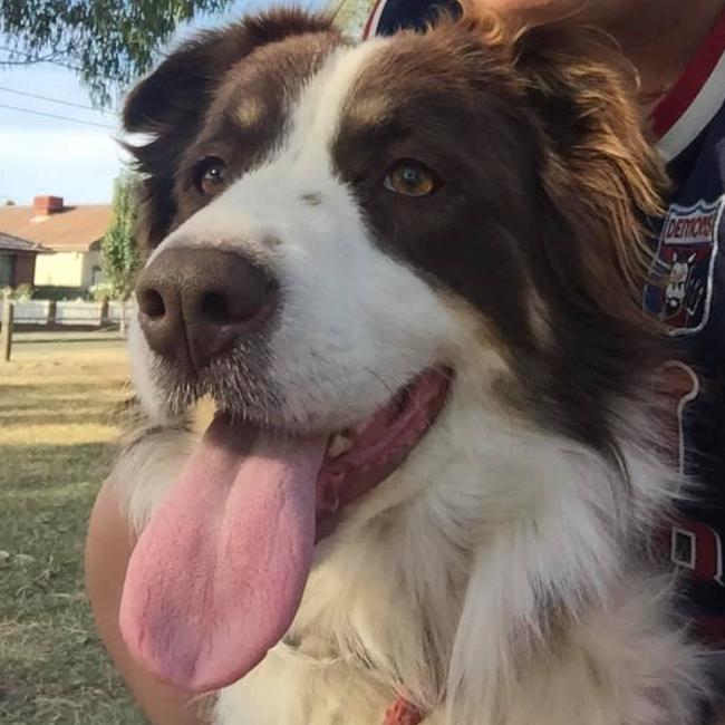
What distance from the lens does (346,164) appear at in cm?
260

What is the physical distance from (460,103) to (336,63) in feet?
1.03

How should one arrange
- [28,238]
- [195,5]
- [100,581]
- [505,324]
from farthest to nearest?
[28,238] > [195,5] > [100,581] > [505,324]

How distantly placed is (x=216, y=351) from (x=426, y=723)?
918 millimetres

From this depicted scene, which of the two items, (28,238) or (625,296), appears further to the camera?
(28,238)

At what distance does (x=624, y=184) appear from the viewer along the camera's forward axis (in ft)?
8.60

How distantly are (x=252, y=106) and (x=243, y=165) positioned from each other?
152mm

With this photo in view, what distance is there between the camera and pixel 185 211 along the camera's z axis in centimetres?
294

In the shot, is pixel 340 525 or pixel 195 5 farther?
pixel 195 5

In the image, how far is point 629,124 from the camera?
2.59 m

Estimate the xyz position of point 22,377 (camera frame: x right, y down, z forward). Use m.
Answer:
(-4.81, 0.21, 17.61)

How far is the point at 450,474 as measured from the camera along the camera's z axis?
2.57 m

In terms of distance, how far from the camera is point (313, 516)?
7.61 ft

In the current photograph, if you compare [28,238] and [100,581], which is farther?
[28,238]

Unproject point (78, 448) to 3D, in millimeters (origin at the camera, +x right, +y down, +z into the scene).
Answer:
(-2333, 710, 10211)

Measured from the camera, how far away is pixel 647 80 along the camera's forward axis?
10.1 feet

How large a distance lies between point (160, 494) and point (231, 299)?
2.66 ft

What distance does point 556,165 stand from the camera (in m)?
2.71

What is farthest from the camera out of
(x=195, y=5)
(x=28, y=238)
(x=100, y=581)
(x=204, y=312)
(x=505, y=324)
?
(x=28, y=238)

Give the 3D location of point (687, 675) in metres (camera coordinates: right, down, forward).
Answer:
(0.67, 0.64, 2.55)

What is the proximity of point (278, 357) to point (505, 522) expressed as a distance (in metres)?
0.68

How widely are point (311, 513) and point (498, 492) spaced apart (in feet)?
1.56

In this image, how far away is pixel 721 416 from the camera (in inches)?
106
